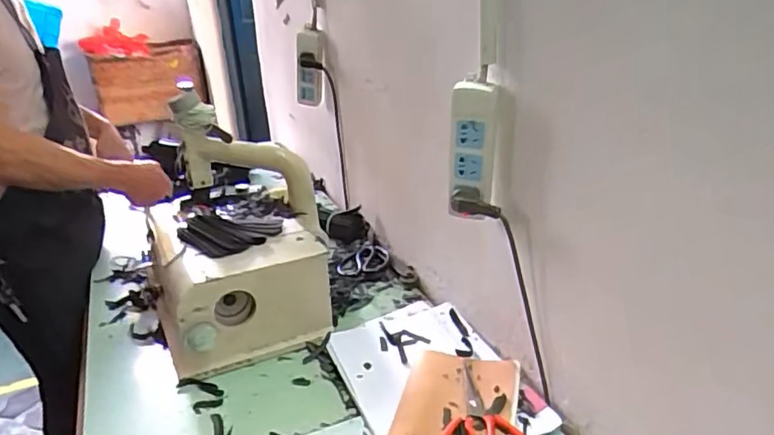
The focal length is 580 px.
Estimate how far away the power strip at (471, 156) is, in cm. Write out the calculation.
Endpoints: (476, 81), (472, 216)
True span ~ 16.6 cm
Span in the image = sqrt((476 - 472)**2 + (216 - 81)**2) = 135 px
Depth = focal length * true span / span in the image = 580 * 16.6 / 135 = 71.3 cm
